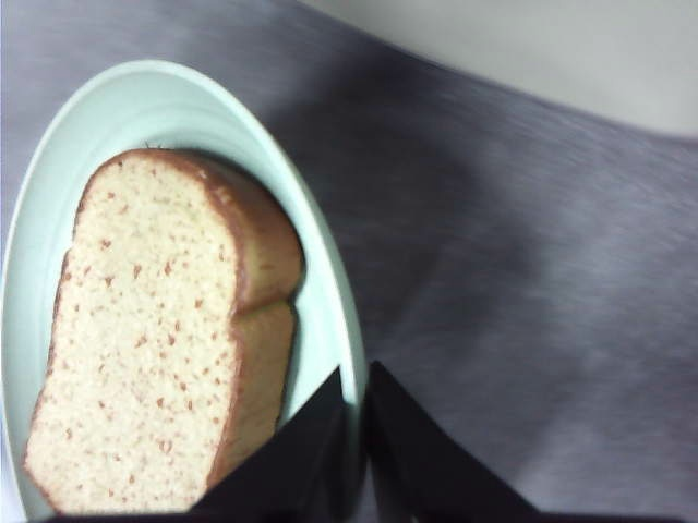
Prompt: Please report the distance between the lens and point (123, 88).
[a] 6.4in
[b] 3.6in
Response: [a] 6.4in

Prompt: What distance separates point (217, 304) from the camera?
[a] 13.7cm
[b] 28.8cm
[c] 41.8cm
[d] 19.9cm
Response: [a] 13.7cm

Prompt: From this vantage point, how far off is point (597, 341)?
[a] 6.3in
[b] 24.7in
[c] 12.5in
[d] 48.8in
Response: [a] 6.3in

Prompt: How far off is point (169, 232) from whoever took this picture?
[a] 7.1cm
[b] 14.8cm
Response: [b] 14.8cm

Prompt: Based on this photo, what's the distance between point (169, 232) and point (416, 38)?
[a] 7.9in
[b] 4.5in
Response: [b] 4.5in

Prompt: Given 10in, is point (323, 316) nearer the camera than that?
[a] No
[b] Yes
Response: [b] Yes

